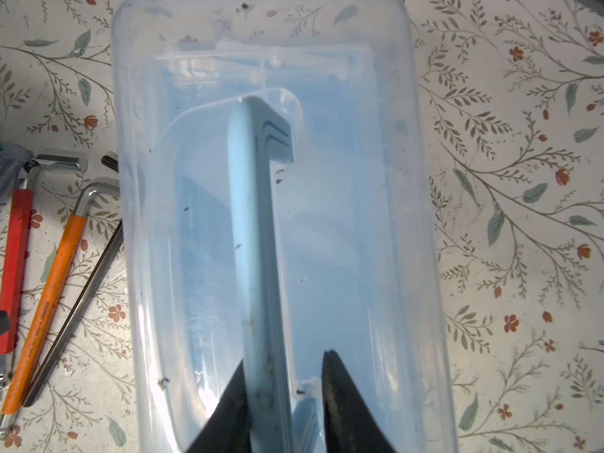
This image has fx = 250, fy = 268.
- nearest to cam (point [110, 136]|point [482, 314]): Point [110, 136].
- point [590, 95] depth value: 11 inches.
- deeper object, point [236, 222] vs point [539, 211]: Point [539, 211].
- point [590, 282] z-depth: 11 inches.
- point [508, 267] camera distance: 10 inches.
